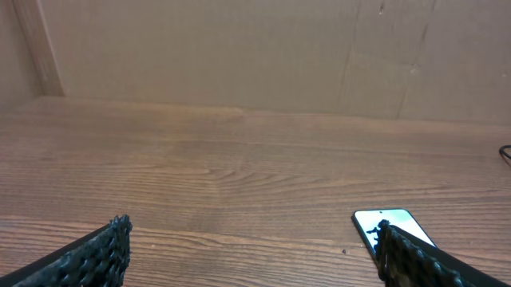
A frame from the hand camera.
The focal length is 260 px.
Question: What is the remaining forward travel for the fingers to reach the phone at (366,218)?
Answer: Around 0.176 m to go.

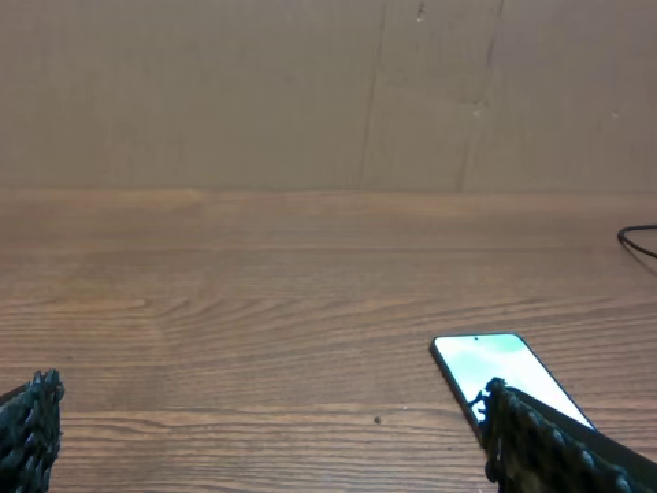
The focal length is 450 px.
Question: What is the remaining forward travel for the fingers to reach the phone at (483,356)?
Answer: Around 0.196 m to go.

